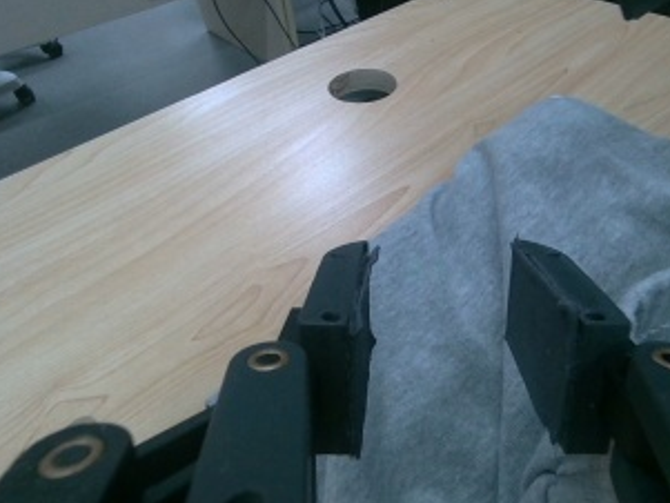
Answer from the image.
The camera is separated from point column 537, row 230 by 0.17 metres.
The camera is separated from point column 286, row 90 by 0.35 metres.
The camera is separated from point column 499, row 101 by 0.31 metres.
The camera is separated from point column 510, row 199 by 0.18 metres.
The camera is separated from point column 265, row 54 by 1.70 metres.
